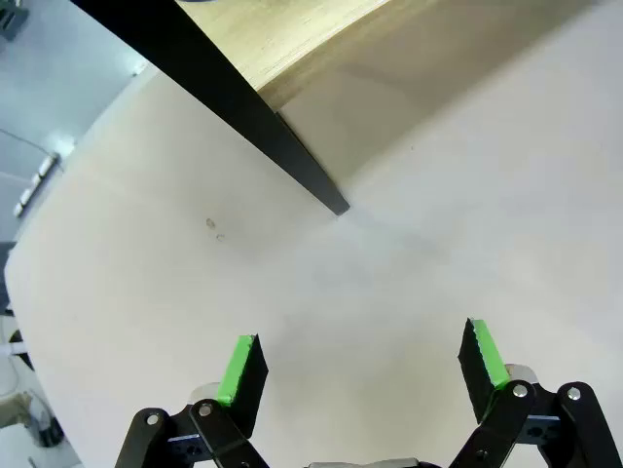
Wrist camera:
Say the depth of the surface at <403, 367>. 9.0 in
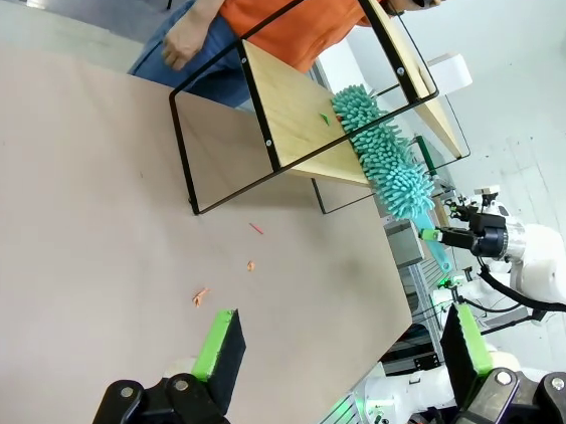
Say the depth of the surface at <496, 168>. 106.7 in
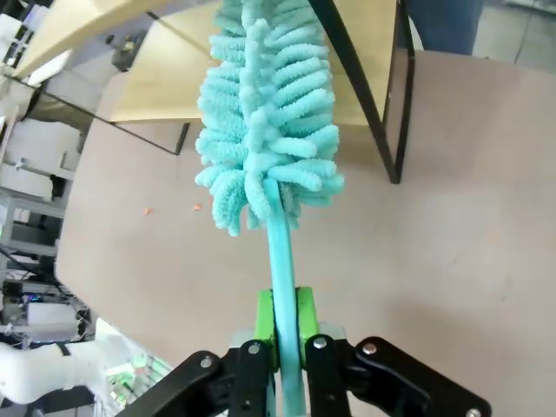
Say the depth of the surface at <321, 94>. 5.1 in
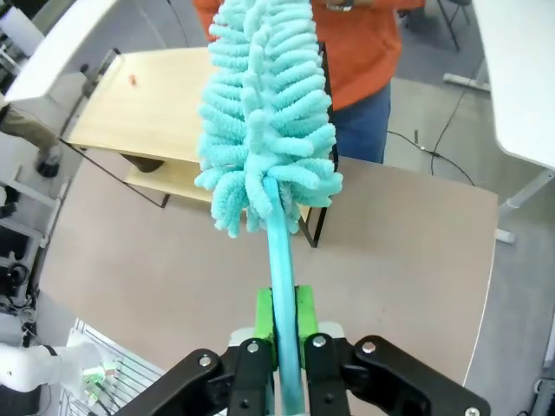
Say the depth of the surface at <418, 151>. 58.1 in
